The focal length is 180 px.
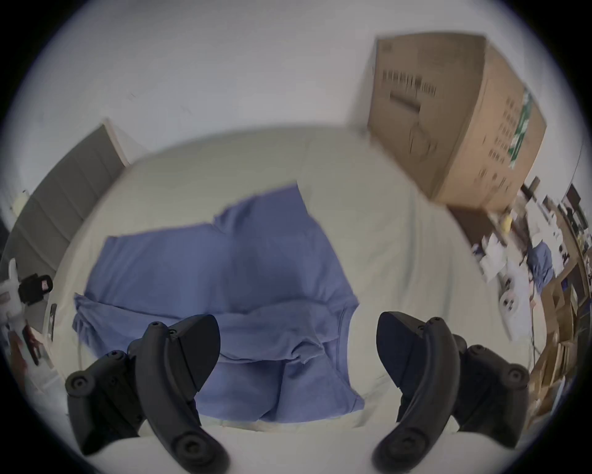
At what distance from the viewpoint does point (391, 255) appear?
0.29 metres

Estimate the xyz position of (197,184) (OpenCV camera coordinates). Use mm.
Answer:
(-291, -159, 455)

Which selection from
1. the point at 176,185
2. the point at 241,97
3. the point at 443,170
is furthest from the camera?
the point at 241,97

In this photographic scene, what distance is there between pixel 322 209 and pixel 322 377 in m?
0.31

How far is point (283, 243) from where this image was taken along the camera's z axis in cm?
31.7

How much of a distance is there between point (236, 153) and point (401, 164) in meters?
0.59

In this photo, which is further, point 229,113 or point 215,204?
point 229,113

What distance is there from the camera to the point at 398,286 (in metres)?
0.26

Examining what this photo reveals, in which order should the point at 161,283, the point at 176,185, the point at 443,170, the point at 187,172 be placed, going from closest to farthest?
1. the point at 161,283
2. the point at 443,170
3. the point at 176,185
4. the point at 187,172

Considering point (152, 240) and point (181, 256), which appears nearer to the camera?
point (181, 256)

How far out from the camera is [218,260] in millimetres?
296

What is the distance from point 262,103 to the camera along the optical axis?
662 mm

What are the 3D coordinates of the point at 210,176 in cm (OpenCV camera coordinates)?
(-25.9, -18.7, 47.5)

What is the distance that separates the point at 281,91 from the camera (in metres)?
0.62

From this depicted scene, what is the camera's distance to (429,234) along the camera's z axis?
0.33 metres

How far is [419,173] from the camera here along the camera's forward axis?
1.411 ft

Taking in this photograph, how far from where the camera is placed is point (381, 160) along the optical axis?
1.726ft

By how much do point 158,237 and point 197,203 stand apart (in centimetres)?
13.1

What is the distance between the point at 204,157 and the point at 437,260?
2.570 ft

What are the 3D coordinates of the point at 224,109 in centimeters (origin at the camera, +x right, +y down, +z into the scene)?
(-34.5, -62.2, 66.3)

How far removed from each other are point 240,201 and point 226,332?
28.0 centimetres

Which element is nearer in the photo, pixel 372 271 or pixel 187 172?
pixel 372 271

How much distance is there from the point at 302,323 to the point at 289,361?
0.06m
